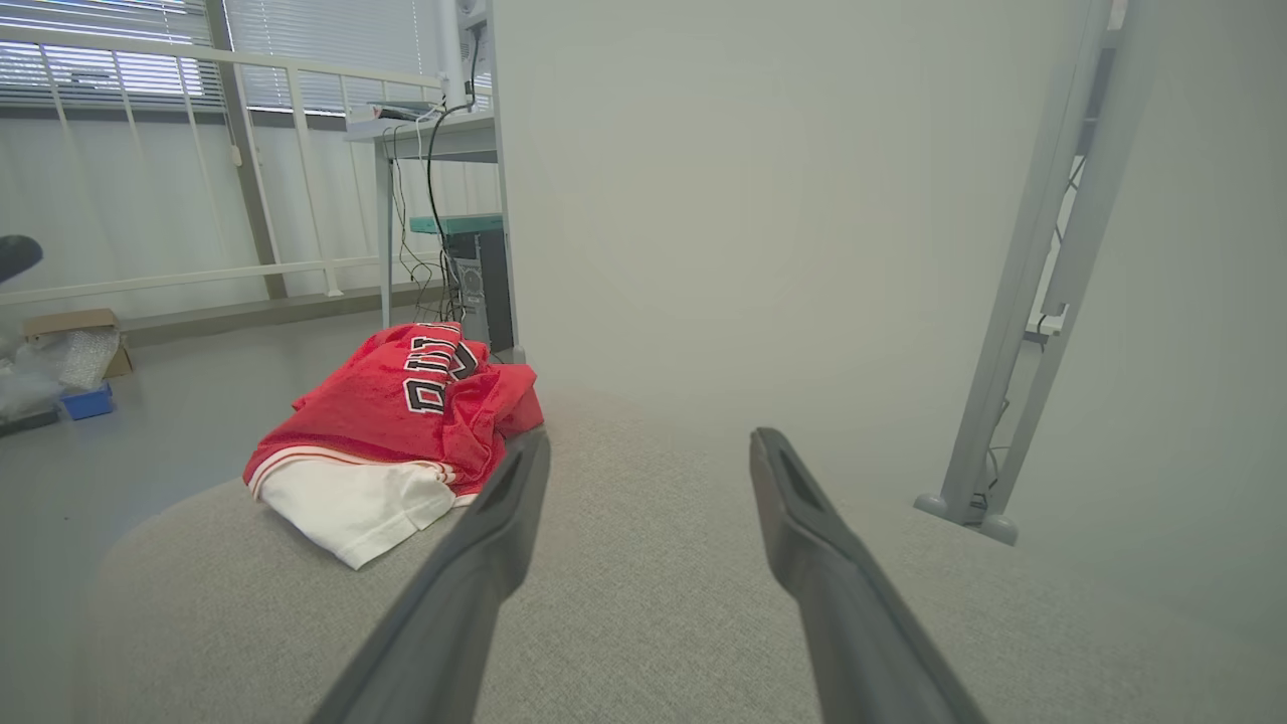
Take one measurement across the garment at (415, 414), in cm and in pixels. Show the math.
Real size ≈ 19.9 cm
Edges: (306, 537), (481, 342)
Size in pixels = √((481 - 306)² + (537 - 342)²) = 262 px
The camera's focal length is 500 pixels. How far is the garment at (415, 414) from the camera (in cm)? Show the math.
Distance = focal length · real size / size in pixels = 500 · 19.9 / 262 = 38.0 cm
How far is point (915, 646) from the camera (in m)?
0.060
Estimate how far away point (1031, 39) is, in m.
0.456
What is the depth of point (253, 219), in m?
2.088
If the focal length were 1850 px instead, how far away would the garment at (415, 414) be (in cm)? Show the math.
Distance = focal length · real size / size in pixels = 1850 · 19.9 / 262 = 140.5 cm
